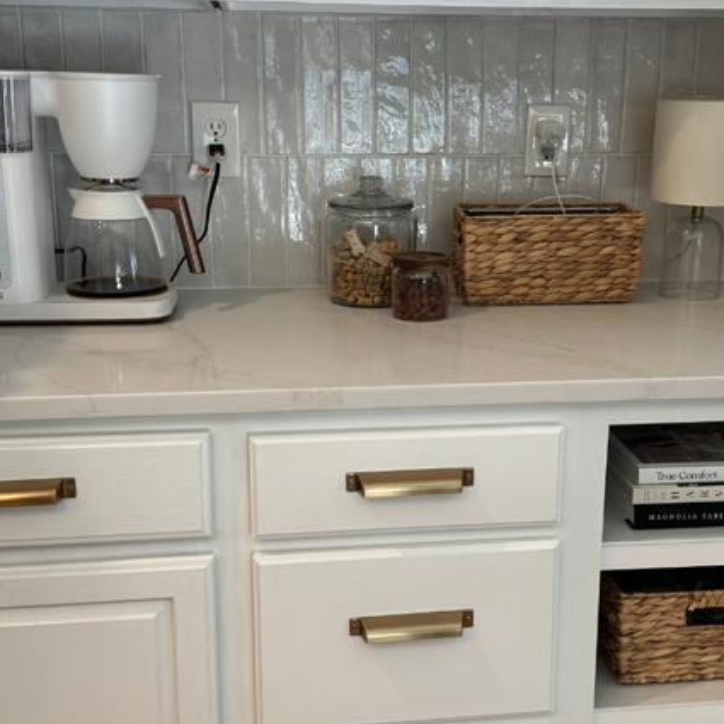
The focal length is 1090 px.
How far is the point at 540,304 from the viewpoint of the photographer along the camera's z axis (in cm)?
175

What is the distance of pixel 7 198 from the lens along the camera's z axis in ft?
5.20

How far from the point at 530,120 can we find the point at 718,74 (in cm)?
34

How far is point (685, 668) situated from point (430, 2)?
1.03 metres

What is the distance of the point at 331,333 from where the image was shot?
63.0 inches

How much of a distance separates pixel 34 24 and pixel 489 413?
3.23 feet

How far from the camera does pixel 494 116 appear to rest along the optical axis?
1.86 meters

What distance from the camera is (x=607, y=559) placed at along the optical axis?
1481mm

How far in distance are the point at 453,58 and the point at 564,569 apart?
88 cm

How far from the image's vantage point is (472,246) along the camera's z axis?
1.72 meters

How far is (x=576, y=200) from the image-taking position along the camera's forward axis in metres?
1.88

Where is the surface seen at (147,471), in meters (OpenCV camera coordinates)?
(-0.26, 0.13, 1.35)

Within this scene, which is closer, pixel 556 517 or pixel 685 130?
pixel 556 517

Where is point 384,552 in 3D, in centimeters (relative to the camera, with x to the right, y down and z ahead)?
(3, 24, 141)

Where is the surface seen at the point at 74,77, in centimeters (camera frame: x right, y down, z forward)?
(-40, -39, 153)

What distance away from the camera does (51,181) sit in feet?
5.95

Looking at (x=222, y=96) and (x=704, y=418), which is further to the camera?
(x=222, y=96)

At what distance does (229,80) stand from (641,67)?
70 cm

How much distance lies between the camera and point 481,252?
172cm

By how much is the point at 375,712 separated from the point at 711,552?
20.1 inches
